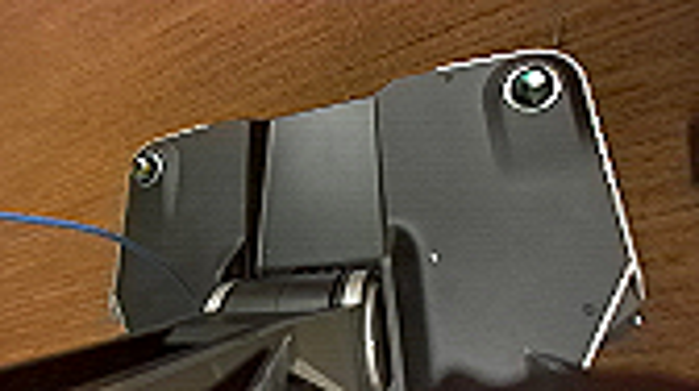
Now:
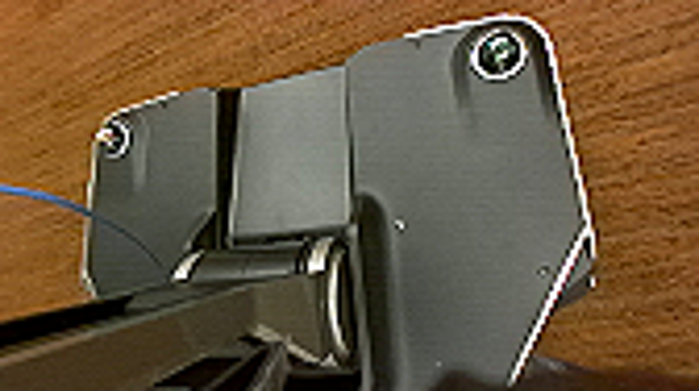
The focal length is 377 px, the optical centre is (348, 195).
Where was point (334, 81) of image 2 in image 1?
[364, 111]
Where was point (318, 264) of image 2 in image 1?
[353, 298]
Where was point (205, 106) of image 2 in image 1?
[237, 137]
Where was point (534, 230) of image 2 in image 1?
[575, 265]
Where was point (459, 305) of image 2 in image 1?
[498, 343]
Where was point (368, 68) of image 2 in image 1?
[399, 100]
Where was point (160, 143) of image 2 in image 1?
[191, 173]
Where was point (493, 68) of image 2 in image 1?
[526, 101]
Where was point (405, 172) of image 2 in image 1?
[439, 204]
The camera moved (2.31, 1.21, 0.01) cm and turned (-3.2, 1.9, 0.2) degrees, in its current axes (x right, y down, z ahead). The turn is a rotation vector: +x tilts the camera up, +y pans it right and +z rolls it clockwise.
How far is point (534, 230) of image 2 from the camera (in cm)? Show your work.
Same point in image 1: (575, 265)
Lens distortion: small
Without the rotation = (575, 265) rotated by (3.2, -1.9, -0.2) degrees = (557, 242)
Shift in x = 557 - 534 = 23 px
Pixels from centre = 557 - 348 = 209 px
Depth = (focal length * move right - pixels from centre * move ahead) / shift = (377 * 2.31 - 209 * 0.01) / 23 = (870.87 - 2.09) / 23 = 868.78 / 23 = 37.8 cm
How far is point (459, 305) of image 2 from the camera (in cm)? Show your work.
Same point in image 1: (498, 343)
Lens distortion: small
Without the rotation = (498, 343) rotated by (3.2, -1.9, -0.2) degrees = (481, 317)
Shift in x = 481 - 459 = 22 px
Pixels from centre = 481 - 348 = 133 px
Depth = (focal length * move right - pixels from centre * move ahead) / shift = (377 * 2.31 - 133 * 0.01) / 22 = (870.87 - 1.33) / 22 = 869.54 / 22 = 39.5 cm
